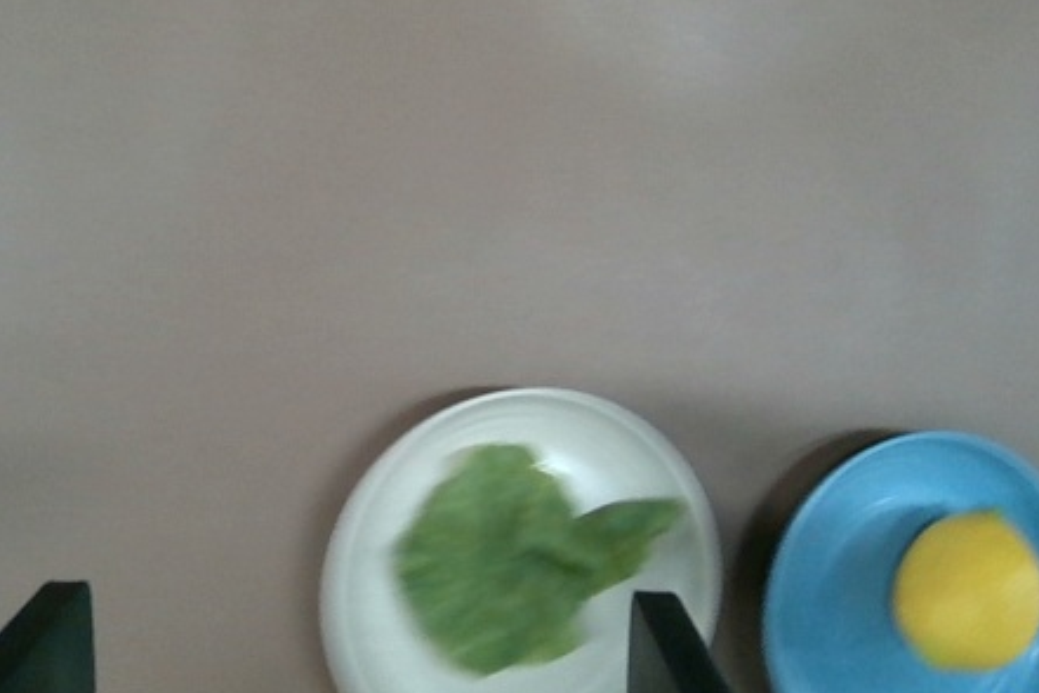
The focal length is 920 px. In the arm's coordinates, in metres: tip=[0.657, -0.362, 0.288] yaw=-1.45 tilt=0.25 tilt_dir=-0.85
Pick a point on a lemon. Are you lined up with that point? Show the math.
Lemon: pixel (969, 583)
Spot straight below the gripper: (280, 448)
Error right in the image ≈ 0.348 m
Error up in the image ≈ -0.081 m
Image right, in the arm's axes = (cos(yaw), sin(yaw)) = (cos(-1.45), sin(-1.45)) = (0.121, -0.993)
Image up, in the arm's axes = (-sin(yaw), cos(yaw)) = (0.993, 0.121)
Move = error right × image right + error up × image up = 0.348 × (0.121, -0.993) + (-0.081) × (0.993, 0.121) = (-0.038, -0.355) m
Goal = tip + move = (0.657, -0.362) + (-0.038, -0.355) = (0.619, -0.717) m
Distance to move = √((-0.038)² + (-0.355)²) = 0.357 m
Lined up (within 0.02 m)? 0.357 ≥ 0.02, so no
